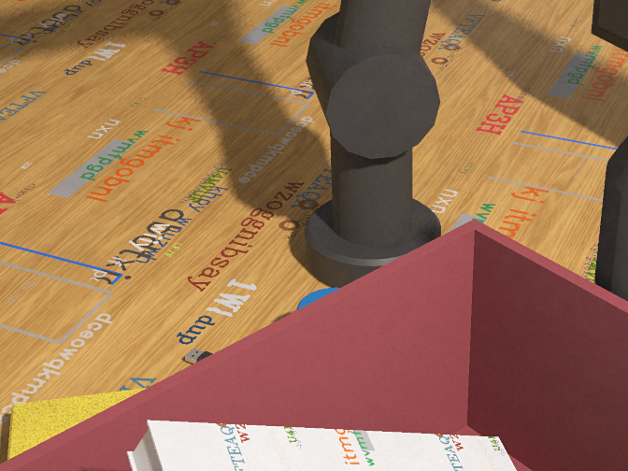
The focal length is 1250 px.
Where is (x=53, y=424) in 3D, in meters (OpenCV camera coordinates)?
(-0.183, 0.133, 0.880)

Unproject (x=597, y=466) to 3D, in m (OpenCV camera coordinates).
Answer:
(0.182, 0.148, 0.799)

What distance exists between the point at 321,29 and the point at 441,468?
1.531 feet

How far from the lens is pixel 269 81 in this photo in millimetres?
1389

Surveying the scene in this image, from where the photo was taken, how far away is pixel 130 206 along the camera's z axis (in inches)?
46.21

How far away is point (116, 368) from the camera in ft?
3.186

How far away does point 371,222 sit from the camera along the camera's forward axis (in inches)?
40.45

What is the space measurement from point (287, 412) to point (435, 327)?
125 mm

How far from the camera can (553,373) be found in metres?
0.798

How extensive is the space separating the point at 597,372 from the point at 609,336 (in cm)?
3.1

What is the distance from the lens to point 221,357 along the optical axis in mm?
704

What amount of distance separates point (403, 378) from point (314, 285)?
0.809 feet

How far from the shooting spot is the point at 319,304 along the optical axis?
2.439 feet

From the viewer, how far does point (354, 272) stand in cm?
102.8

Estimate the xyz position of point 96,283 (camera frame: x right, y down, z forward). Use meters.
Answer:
(-0.185, 0.041, 1.070)

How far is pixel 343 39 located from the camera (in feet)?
3.143

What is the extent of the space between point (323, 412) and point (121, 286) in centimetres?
33.8
